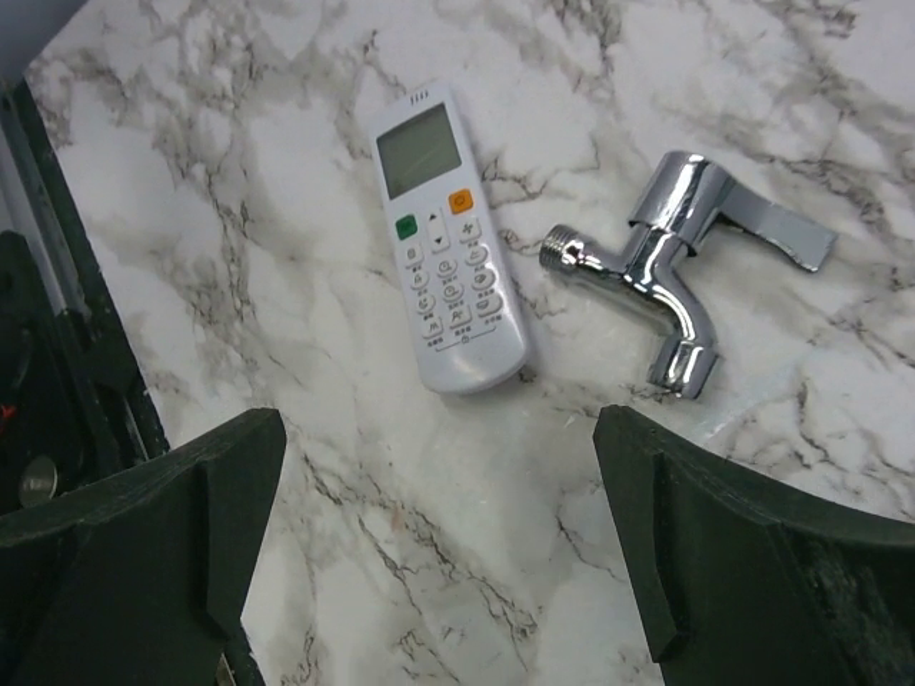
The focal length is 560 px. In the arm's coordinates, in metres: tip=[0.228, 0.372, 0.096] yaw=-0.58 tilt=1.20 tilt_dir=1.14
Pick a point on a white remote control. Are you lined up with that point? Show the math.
White remote control: pixel (468, 336)
Spot straight below the gripper: (520, 451)
Offset right in the image ≈ -0.013 m
Offset up in the image ≈ 0.043 m
Image right, in the arm's axes = (cos(yaw), sin(yaw)) = (cos(-0.58), sin(-0.58)) = (0.836, -0.548)
Image up, in the arm's axes = (-sin(yaw), cos(yaw)) = (0.548, 0.836)
Move = offset right * image right + offset up * image up = -0.013 * (0.836, -0.548) + 0.043 * (0.548, 0.836) = (0.013, 0.043) m
Goal = tip + move = (0.228, 0.372) + (0.013, 0.043) = (0.241, 0.415) m
Length of the move = sqrt(0.013^2 + 0.043^2) = 0.045 m
Lined up (within 0.02 m)? 0.045 >= 0.02, so no
